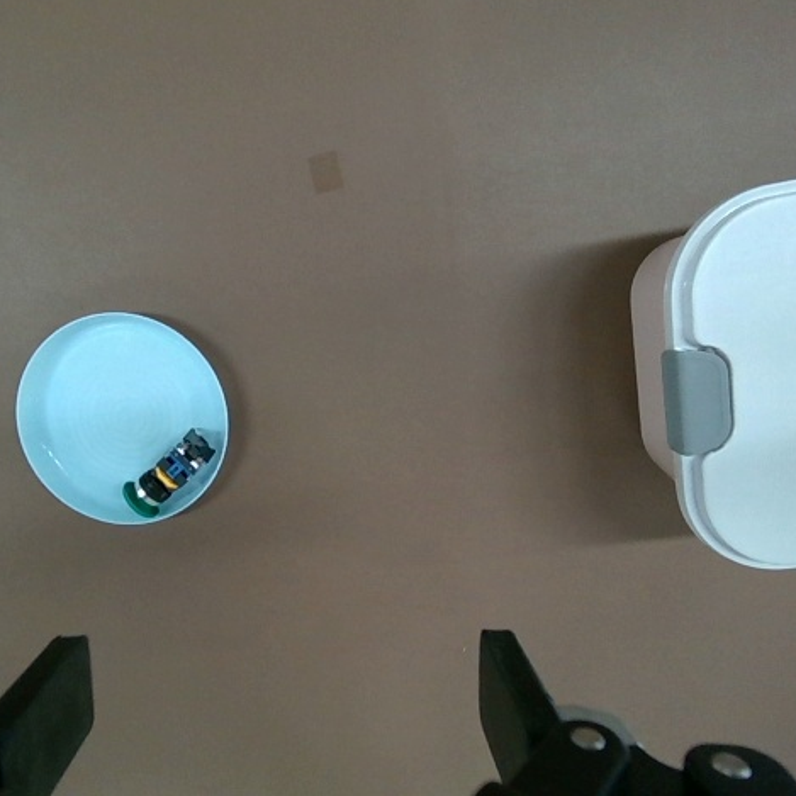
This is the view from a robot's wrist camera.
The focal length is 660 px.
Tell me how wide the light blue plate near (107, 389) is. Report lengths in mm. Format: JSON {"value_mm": 187}
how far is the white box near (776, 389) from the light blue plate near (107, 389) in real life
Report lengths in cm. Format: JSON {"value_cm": 50}
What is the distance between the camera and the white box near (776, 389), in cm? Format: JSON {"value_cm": 39}
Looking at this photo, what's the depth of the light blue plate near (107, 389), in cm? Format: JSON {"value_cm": 57}
